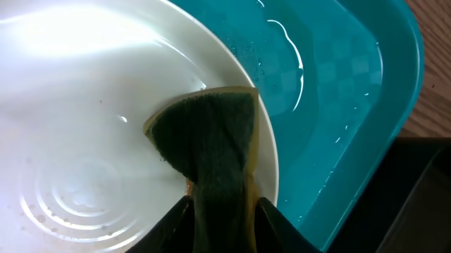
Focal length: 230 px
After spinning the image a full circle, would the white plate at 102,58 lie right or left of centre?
Left.

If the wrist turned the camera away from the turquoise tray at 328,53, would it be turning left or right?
Left.

